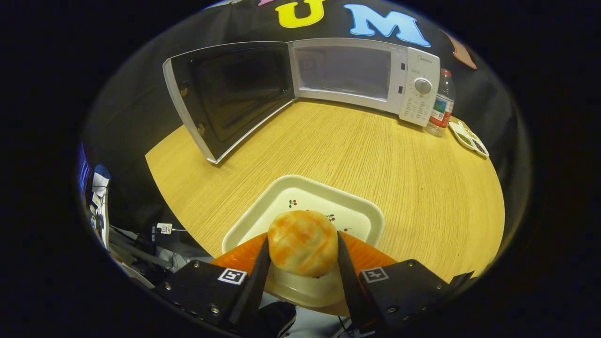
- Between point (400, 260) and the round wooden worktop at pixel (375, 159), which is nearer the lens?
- Closer: point (400, 260)
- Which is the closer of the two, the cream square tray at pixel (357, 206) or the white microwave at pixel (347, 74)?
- Going with the cream square tray.
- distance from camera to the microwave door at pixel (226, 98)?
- Somewhere near 210 mm.
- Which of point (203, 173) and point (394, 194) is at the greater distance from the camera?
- Point (203, 173), it's more distant.
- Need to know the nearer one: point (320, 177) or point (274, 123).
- Pretty sure it's point (320, 177).
